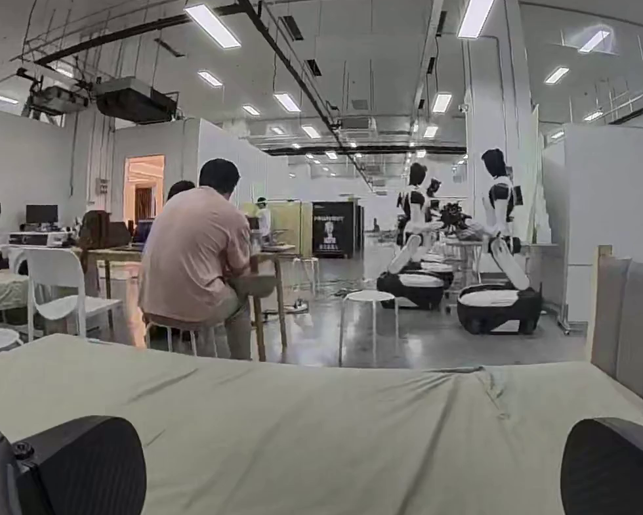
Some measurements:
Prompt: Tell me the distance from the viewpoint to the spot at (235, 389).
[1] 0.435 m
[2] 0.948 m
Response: [2]

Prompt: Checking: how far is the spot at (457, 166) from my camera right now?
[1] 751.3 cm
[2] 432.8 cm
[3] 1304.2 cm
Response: [1]

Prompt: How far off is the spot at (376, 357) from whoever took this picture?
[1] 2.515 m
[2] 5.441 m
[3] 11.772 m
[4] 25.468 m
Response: [1]

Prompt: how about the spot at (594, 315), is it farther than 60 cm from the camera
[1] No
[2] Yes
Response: [2]

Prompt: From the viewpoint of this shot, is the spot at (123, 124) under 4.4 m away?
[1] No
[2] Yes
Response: [1]

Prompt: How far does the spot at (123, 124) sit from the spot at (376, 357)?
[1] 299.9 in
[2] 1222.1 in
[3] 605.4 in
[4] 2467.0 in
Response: [1]

